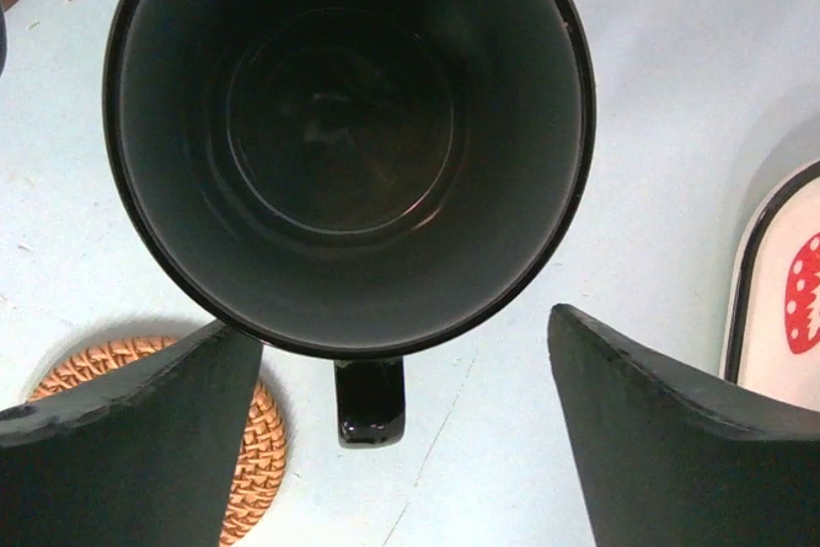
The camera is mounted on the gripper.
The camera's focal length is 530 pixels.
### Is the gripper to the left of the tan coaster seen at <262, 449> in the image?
no

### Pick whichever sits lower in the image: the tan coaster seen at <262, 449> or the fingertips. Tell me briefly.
The tan coaster seen at <262, 449> is lower in the image.

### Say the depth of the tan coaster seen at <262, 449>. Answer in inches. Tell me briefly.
Maybe 8.1 inches.

